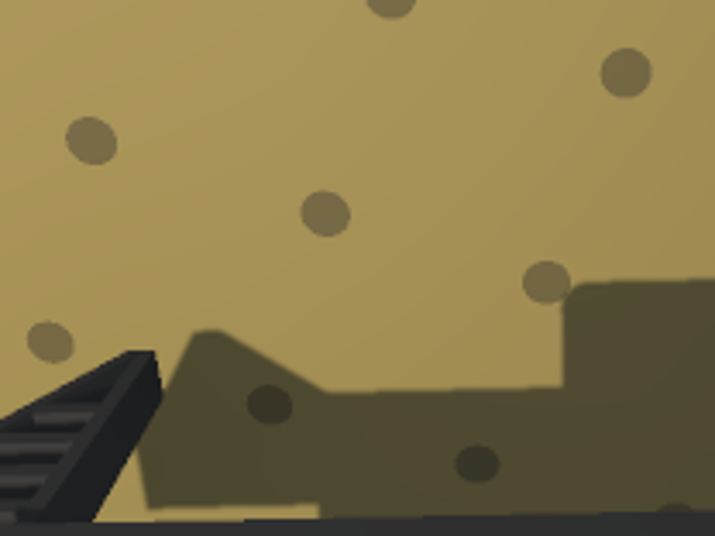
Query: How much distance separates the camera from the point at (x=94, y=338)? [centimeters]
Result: 15.4 centimeters
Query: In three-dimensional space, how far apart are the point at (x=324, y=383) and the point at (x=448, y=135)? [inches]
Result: 1.5 inches
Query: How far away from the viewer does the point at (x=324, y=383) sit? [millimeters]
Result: 152 millimeters
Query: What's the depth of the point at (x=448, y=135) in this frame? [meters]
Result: 0.135 meters
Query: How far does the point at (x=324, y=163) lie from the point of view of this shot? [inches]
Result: 5.5 inches
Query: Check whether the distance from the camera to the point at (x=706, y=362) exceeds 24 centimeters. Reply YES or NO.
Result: NO
